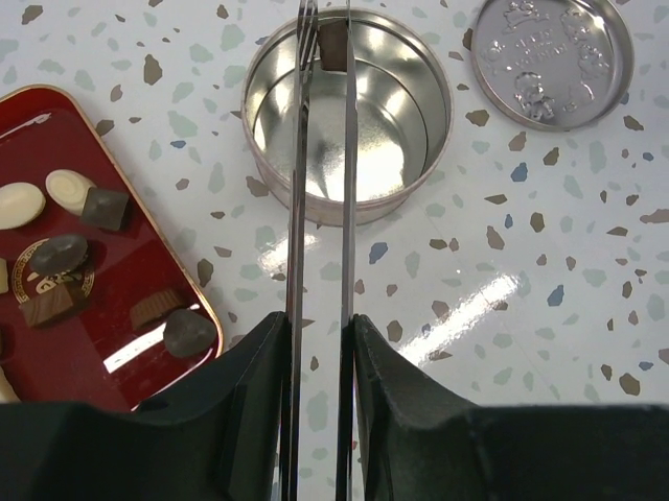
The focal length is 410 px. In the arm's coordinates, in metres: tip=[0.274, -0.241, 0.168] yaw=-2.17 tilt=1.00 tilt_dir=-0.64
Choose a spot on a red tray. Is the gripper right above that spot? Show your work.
Red tray: at (105, 344)
Going straight down, the gripper lands at: (314, 320)
Error right in the image ≈ -0.147 m
Error up in the image ≈ -0.018 m
Image right, in the arm's axes = (cos(yaw), sin(yaw)) = (cos(-2.17), sin(-2.17)) = (-0.564, -0.826)
Image up, in the arm's axes = (-sin(yaw), cos(yaw)) = (0.826, -0.564)
Move = error right * image right + error up * image up = -0.147 * (-0.564, -0.826) + (-0.018) * (0.826, -0.564) = (0.068, 0.132) m
New position = tip + move = (0.274, -0.241) + (0.068, 0.132) = (0.342, -0.109) m
Length of the move = sqrt(0.068^2 + 0.132^2) = 0.148 m
Lined up (within 0.02 m)? 0.148 >= 0.02, so no
